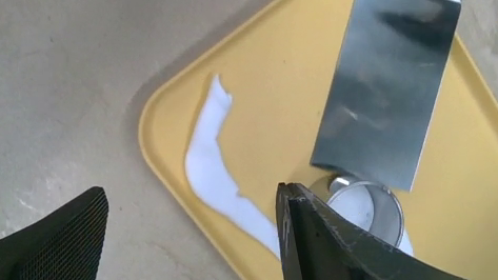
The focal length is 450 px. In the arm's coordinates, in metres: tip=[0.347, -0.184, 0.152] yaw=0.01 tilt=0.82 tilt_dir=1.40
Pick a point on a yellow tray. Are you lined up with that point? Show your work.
Yellow tray: pixel (489, 230)
Spot straight below the gripper: (165, 146)
Error right in the picture ≈ 0.250 m
Error up in the picture ≈ -0.069 m
Picture right, in the arm's axes = (cos(yaw), sin(yaw)) = (cos(0.01), sin(0.01)) = (1.000, 0.010)
Picture up, in the arm's axes = (-sin(yaw), cos(yaw)) = (-0.010, 1.000)
Move = error right × picture right + error up × picture up = 0.250 × (1.000, 0.010) + (-0.069) × (-0.010, 1.000) = (0.251, -0.067) m
New position = tip + move = (0.347, -0.184) + (0.251, -0.067) = (0.598, -0.251) m
Length of the move = √(0.251² + (-0.067)²) = 0.260 m
Lined up (within 0.02 m)? 0.260 ≥ 0.02, so no
